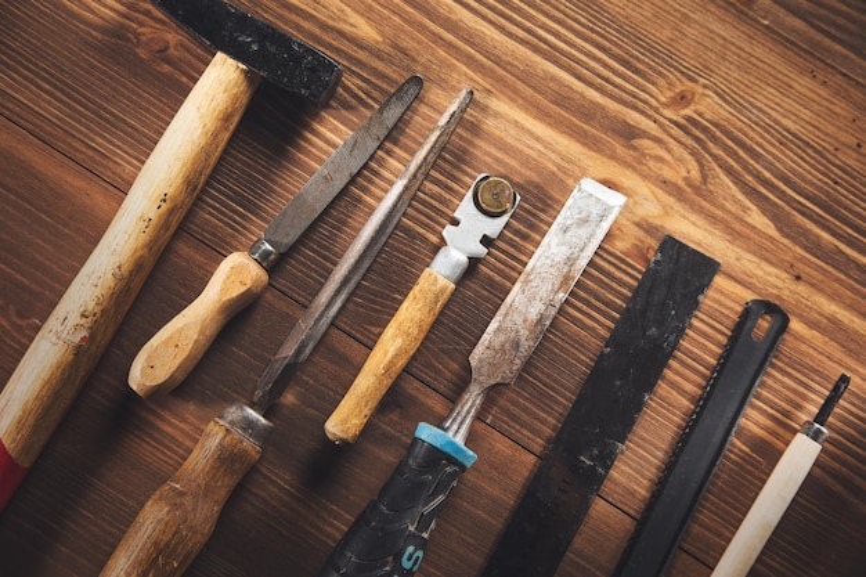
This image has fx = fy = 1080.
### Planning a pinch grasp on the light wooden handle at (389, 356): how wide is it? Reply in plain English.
Side to side, the width of the light wooden handle at (389, 356) is about 0.6 inches.

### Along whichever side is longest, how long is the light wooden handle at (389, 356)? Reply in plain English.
The longest measurement of the light wooden handle at (389, 356) is around 3.4 inches.

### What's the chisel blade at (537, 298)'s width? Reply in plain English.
Measured across, the chisel blade at (537, 298) comes to 0.9 inches.

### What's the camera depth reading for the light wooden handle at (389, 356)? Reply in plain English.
From where the picture was taken, the light wooden handle at (389, 356) is about 18.3 inches away.

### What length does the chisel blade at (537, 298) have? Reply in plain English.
The object referred to as the chisel blade at (537, 298) is roughly 5.1 inches long.

